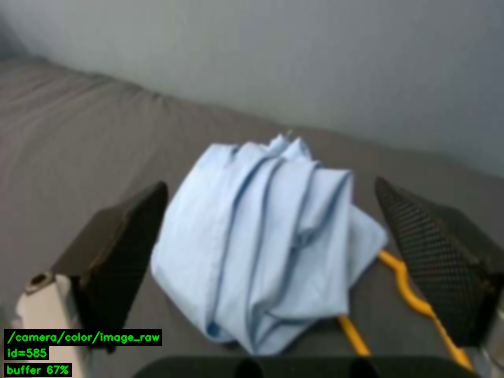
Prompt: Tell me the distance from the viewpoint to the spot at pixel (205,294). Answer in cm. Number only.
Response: 28.3

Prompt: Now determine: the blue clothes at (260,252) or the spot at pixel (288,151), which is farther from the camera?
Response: spot at pixel (288,151)

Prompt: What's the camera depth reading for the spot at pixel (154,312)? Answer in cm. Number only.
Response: 33.3

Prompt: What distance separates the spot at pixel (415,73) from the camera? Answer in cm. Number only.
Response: 43.3

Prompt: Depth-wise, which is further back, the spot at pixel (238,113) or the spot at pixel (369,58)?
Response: spot at pixel (238,113)

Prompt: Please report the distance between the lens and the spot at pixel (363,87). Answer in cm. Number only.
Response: 48.6

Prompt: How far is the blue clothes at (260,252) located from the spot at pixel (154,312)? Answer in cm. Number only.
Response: 16.6

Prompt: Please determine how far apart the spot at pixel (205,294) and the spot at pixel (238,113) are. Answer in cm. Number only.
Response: 42.3

